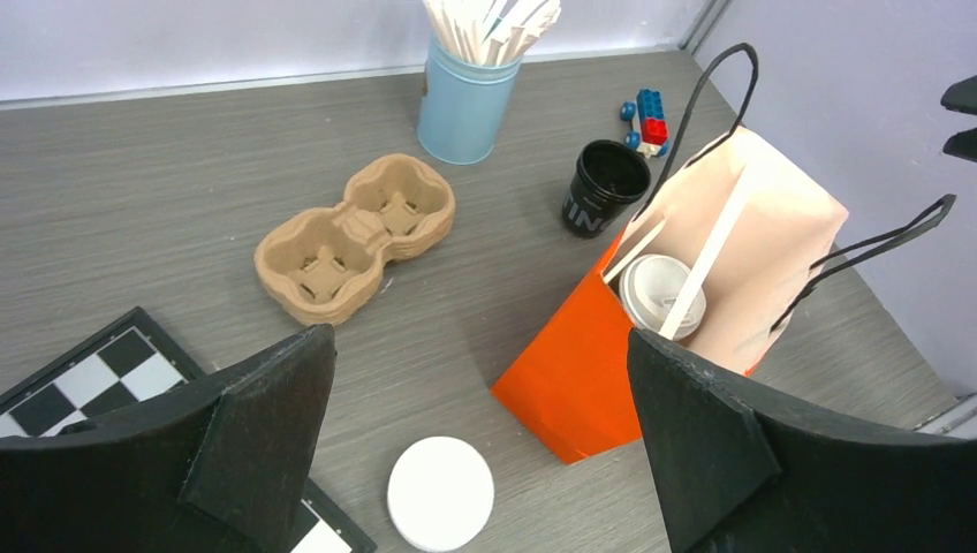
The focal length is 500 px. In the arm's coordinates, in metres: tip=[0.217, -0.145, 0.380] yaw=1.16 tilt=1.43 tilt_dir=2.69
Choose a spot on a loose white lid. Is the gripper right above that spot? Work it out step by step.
Loose white lid: at (441, 493)
Spot straight below the gripper: (397, 498)
Offset right in the picture ~ 0.037 m
Offset up in the picture ~ 0.005 m
Picture right, in the arm's axes = (cos(yaw), sin(yaw)) = (cos(1.16), sin(1.16)) = (0.399, 0.917)
Picture up, in the arm's axes = (-sin(yaw), cos(yaw)) = (-0.917, 0.399)
Move = offset right * picture right + offset up * picture up = 0.037 * (0.399, 0.917) + 0.005 * (-0.917, 0.399) = (0.010, 0.036) m
Target = tip + move = (0.217, -0.145) + (0.010, 0.036) = (0.227, -0.109) m
Length of the move = sqrt(0.010**2 + 0.036**2) = 0.037 m
Lined up (within 0.02 m)? 0.037 >= 0.02, so no
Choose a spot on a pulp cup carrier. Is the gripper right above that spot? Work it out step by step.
Pulp cup carrier: at (354, 235)
Spot straight below the gripper: (397, 498)
Offset right in the picture ~ -0.067 m
Offset up in the picture ~ 0.236 m
Picture right, in the arm's axes = (cos(yaw), sin(yaw)) = (cos(1.16), sin(1.16)) = (0.399, 0.917)
Picture up, in the arm's axes = (-sin(yaw), cos(yaw)) = (-0.917, 0.399)
Move = offset right * picture right + offset up * picture up = -0.067 * (0.399, 0.917) + 0.236 * (-0.917, 0.399) = (-0.243, 0.033) m
Target = tip + move = (0.217, -0.145) + (-0.243, 0.033) = (-0.026, -0.112) m
Length of the move = sqrt((-0.243)**2 + 0.033**2) = 0.245 m
Lined up (within 0.02 m)? 0.245 >= 0.02, so no
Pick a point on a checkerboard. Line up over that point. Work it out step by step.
Checkerboard: at (104, 380)
Spot straight below the gripper: (397, 498)
Offset right in the picture ~ -0.261 m
Offset up in the picture ~ 0.089 m
Picture right, in the arm's axes = (cos(yaw), sin(yaw)) = (cos(1.16), sin(1.16)) = (0.399, 0.917)
Picture up, in the arm's axes = (-sin(yaw), cos(yaw)) = (-0.917, 0.399)
Move = offset right * picture right + offset up * picture up = -0.261 * (0.399, 0.917) + 0.089 * (-0.917, 0.399) = (-0.186, -0.204) m
Target = tip + move = (0.217, -0.145) + (-0.186, -0.204) = (0.031, -0.349) m
Length of the move = sqrt((-0.186)**2 + (-0.204)**2) = 0.276 m
Lined up before the move (within 0.02 m)? 0.276 >= 0.02, so no
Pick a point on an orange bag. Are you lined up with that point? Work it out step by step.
Orange bag: at (570, 380)
Spot straight below the gripper: (397, 498)
Offset right in the picture ~ 0.122 m
Offset up in the picture ~ 0.076 m
Picture right, in the arm's axes = (cos(yaw), sin(yaw)) = (cos(1.16), sin(1.16)) = (0.399, 0.917)
Picture up, in the arm's axes = (-sin(yaw), cos(yaw)) = (-0.917, 0.399)
Move = offset right * picture right + offset up * picture up = 0.122 * (0.399, 0.917) + 0.076 * (-0.917, 0.399) = (-0.021, 0.142) m
Target = tip + move = (0.217, -0.145) + (-0.021, 0.142) = (0.196, -0.003) m
Length of the move = sqrt((-0.021)**2 + 0.142**2) = 0.144 m
Lined up (within 0.02 m)? 0.144 >= 0.02, so no
